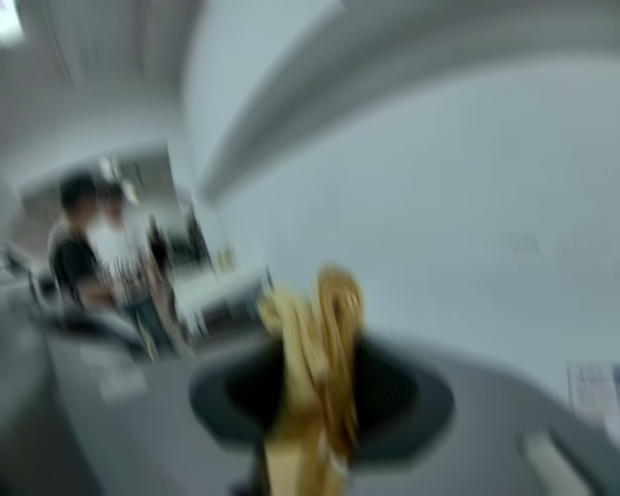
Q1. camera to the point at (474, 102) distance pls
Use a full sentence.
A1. In camera coordinates, the point at (474, 102) has a depth of 209 millimeters.

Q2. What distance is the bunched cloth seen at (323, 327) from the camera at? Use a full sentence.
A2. The camera is separated from the bunched cloth seen at (323, 327) by 84 millimeters.

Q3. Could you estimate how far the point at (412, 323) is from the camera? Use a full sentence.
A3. As far as I can tell, the point at (412, 323) is 478 millimeters from the camera.

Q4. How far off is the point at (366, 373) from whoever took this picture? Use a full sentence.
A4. The point at (366, 373) has a depth from the camera of 80 millimeters.

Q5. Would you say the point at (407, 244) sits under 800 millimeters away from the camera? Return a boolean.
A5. True

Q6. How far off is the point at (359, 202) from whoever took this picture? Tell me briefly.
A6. The depth at the point at (359, 202) is 503 millimeters.

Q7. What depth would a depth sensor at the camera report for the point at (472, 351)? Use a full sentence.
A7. Looking through the camera, the point at (472, 351) is about 344 millimeters away.

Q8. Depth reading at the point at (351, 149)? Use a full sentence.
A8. The point at (351, 149) appears at a camera distance of 466 millimeters.

